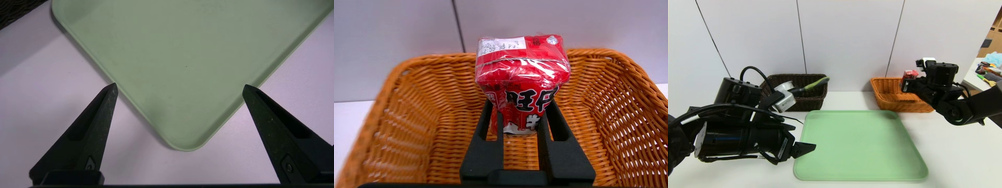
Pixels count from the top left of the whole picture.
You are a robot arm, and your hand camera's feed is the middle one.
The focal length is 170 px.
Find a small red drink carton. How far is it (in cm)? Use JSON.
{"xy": [520, 86], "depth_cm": 7.7}
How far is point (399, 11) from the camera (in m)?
0.17
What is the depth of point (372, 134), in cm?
15.8
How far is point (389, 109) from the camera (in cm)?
18.1
